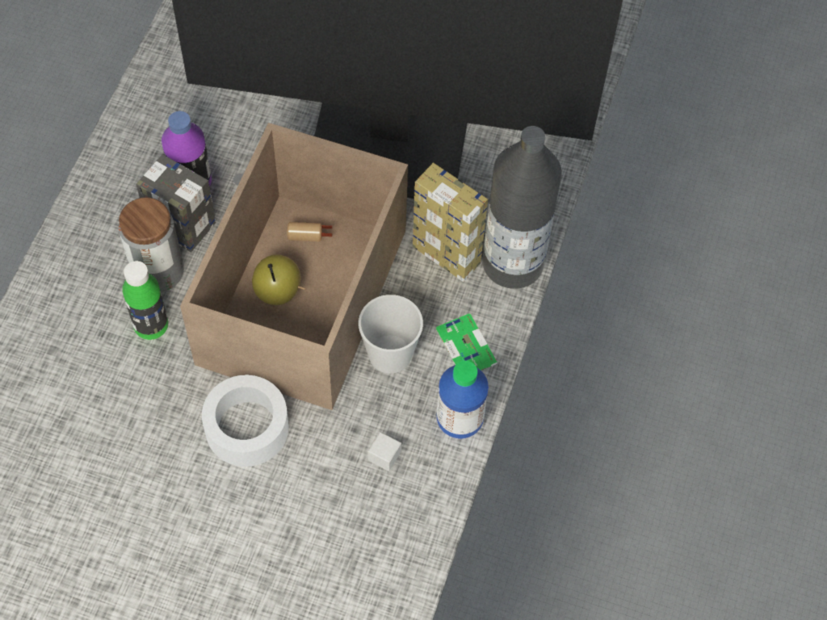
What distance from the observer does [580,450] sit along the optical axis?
2.892 meters

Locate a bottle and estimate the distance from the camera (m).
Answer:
(521,211), 1.921 m

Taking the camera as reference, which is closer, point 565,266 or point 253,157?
point 253,157

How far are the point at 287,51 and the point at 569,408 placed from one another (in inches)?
45.40

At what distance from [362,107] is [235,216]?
27.9 centimetres

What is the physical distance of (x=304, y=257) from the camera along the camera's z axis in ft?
6.937

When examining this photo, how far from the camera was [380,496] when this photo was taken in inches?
76.78

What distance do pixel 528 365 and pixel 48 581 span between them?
1312 mm

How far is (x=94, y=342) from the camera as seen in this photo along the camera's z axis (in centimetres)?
204.8

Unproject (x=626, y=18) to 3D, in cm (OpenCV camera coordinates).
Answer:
(33.3, -45.6, 233.4)

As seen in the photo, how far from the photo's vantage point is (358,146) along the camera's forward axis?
2198mm

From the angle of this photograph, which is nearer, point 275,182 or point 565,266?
point 275,182

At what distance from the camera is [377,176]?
2.027 metres

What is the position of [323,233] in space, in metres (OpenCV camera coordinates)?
(-0.127, -0.108, 2.108)

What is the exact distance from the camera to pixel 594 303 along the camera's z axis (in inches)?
119.95

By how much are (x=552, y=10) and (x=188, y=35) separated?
0.509m

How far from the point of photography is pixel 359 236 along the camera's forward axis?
6.998 ft

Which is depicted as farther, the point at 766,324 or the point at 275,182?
the point at 766,324
